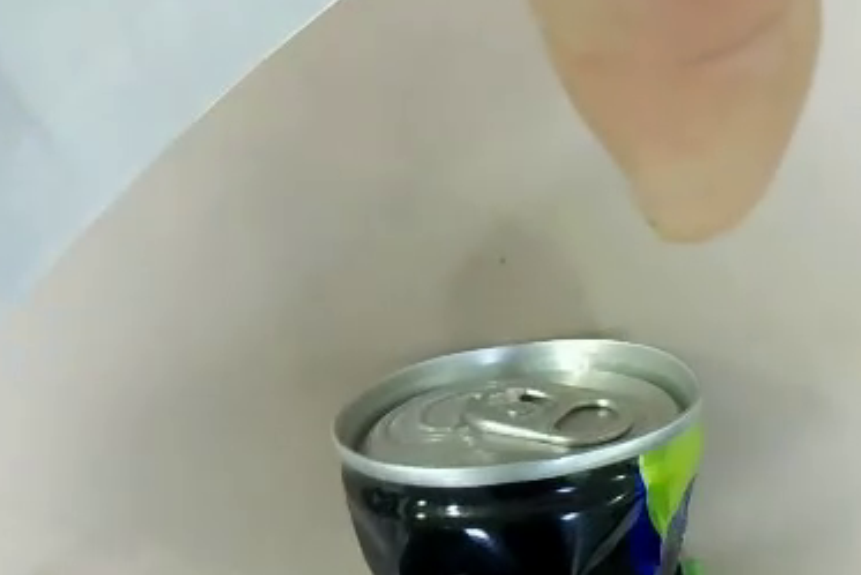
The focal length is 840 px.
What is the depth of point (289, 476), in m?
0.143
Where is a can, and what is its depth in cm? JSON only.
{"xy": [520, 474], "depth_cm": 10.3}
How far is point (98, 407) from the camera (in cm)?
14.0
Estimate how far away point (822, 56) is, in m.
0.116
